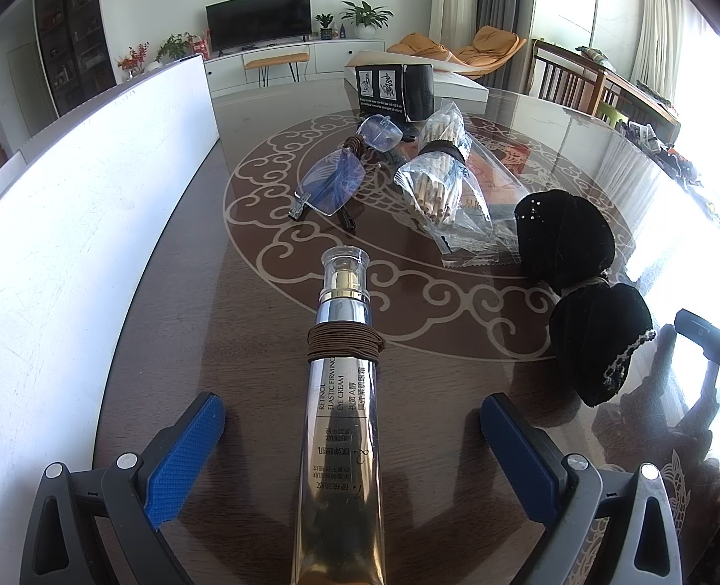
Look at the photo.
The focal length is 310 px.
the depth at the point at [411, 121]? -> Seen from the camera, the point at [411, 121] lies at a depth of 24.8 centimetres.
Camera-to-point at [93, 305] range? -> The photo places the point at [93, 305] at a depth of 10.5 centimetres.
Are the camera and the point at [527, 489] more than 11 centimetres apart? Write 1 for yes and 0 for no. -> 0
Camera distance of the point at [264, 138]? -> In this image, the depth of the point at [264, 138] is roughly 26.7 centimetres.
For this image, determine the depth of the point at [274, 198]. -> The z-distance from the camera to the point at [274, 198] is 19.7 centimetres.
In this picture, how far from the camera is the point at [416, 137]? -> The camera depth at the point at [416, 137] is 23.7 centimetres.
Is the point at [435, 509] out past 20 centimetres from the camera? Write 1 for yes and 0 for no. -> 0
